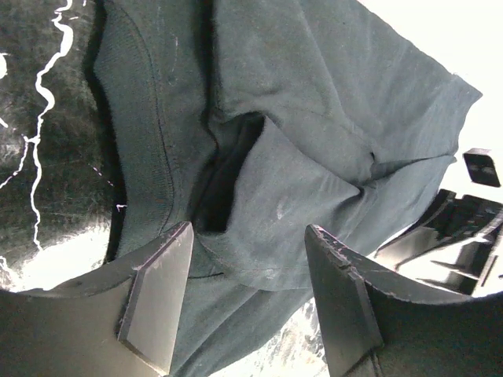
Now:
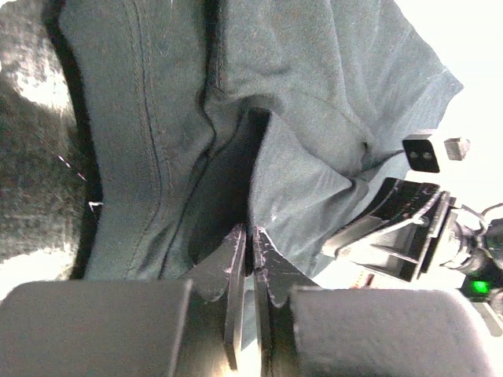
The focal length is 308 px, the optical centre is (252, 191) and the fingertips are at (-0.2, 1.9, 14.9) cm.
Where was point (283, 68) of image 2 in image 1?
[274, 89]
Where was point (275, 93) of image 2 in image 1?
[269, 110]
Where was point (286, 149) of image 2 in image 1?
[284, 153]
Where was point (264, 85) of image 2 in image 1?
[257, 103]
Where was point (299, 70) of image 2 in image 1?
[291, 89]
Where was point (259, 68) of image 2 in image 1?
[251, 90]
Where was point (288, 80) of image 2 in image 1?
[280, 98]
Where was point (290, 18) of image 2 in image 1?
[276, 48]
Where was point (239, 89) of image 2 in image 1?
[235, 108]
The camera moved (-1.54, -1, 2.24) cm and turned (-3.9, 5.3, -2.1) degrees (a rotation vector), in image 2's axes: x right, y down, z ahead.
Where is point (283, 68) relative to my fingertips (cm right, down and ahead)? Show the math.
In image 1: (274, 89)
Lens distortion: small
Corrected for the turn = (274, 89) rotated by (3.9, -5.3, 2.1) degrees = (250, 66)
Parallax in x = 250 - 283 = -33 px
Pixels from centre = 250 - 252 = -2 px
Depth = (focal length × move right - pixels from centre × move ahead) / parallax = (308 × (-1.54) - (-2) × 2.24) / (-33) = (-474.32 - (-4.48)) / (-33) = -469.84 / (-33) = 14.2 cm
Right of the camera = (x - centre x) × depth / focal length = (283 - 252) × 14.2 / 308 = 1.4 cm
Down from the camera = (y - centre y) × depth / focal length = (68 - 191) × 14.2 / 308 = -5.7 cm
Offset = (right, down, depth) - fingertips = (1.4, -5.7, 14.2) - (-0.2, 1.9, 14.9) = (1.6, -7.6, -0.7) cm
Between the fingers? no
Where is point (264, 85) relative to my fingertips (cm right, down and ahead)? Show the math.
In image 1: (257, 103)
Lens distortion: small
Corrected for the turn = (257, 103) rotated by (3.9, -5.3, 2.1) degrees = (232, 79)
Parallax in x = 232 - 264 = -32 px
Pixels from centre = 232 - 252 = -20 px
Depth = (focal length × move right - pixels from centre × move ahead) / parallax = (308 × (-1.54) - (-20) × 2.24) / (-32) = (-474.32 - (-44.8)) / (-32) = -429.52 / (-32) = 13.4 cm
Right of the camera = (x - centre x) × depth / focal length = (264 - 252) × 13.4 / 308 = 0.5 cm
Down from the camera = (y - centre y) × depth / focal length = (85 - 191) × 13.4 / 308 = -4.6 cm
Offset = (right, down, depth) - fingertips = (0.5, -4.6, 13.4) - (-0.2, 1.9, 14.9) = (0.7, -6.5, -1.5) cm
Between the fingers? no
